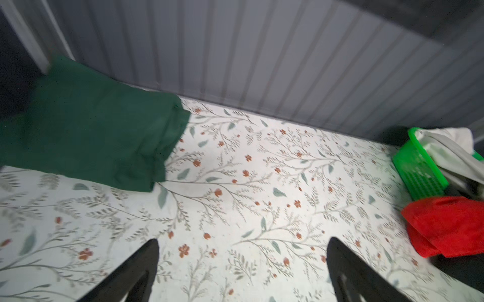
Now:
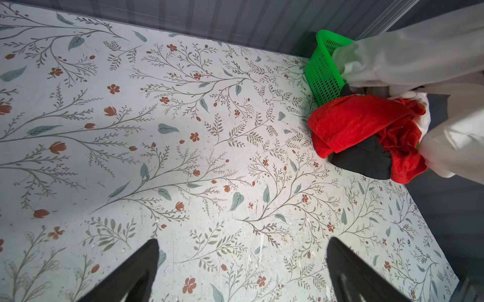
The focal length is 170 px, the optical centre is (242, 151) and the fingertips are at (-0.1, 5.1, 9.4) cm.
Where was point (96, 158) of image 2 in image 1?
[236, 205]
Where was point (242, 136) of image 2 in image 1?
[335, 212]
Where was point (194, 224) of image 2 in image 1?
[297, 283]
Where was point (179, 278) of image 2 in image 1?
out of view
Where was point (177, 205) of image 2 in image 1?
[284, 260]
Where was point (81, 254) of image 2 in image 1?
[224, 276]
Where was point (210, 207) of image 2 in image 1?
[309, 272]
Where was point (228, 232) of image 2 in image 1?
out of view
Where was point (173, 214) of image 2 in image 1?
[281, 267]
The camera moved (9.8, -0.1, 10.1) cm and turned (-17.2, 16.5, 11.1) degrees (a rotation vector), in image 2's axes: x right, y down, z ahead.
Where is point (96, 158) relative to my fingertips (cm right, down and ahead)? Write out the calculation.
Match in image 1: (236, 205)
Lens distortion: small
Without the rotation = (236, 205) rotated by (17.2, -16.5, -11.1) degrees = (192, 158)
Disparity in x = 192 - 96 = 96 px
Pixels from centre = 192 - 242 = -50 px
Depth = (focal length × move right - pixels from centre × move ahead) / disparity = (170 × 9.8 - (-50) × 10.1) / 96 = (1666 - (-505)) / 96 = 2171 / 96 = 22.6 cm
Right of the camera = (x - centre x) × depth / focal length = (96 - 242) × 22.6 / 170 = -19.4 cm
Down from the camera = (y - centre y) × depth / focal length = (158 - 151) × 22.6 / 170 = 0.9 cm
Offset = (right, down, depth) - fingertips = (-19.4, 0.9, 22.6) - (-0.1, 5.1, 9.4) = (-19.3, -4.2, 13.2) cm
If I closed now, would that point be between the fingertips? no
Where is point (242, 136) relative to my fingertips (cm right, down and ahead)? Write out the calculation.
Match in image 1: (335, 212)
Lens distortion: small
Without the rotation = (335, 212) rotated by (17.2, -16.5, -11.1) degrees = (280, 143)
Disparity in x = 280 - 242 = 38 px
Pixels from centre = 280 - 242 = 38 px
Depth = (focal length × move right - pixels from centre × move ahead) / disparity = (170 × 9.8 - 38 × 10.1) / 38 = (1666 - 383.8) / 38 = 1282.2 / 38 = 33.7 cm
Right of the camera ≈ 0.1 cm
Down from the camera ≈ -2.7 cm
Offset = (right, down, depth) - fingertips = (0.1, -2.7, 33.7) - (-0.1, 5.1, 9.4) = (0.2, -7.8, 24.3) cm
If I closed now, would that point be between the fingertips? no
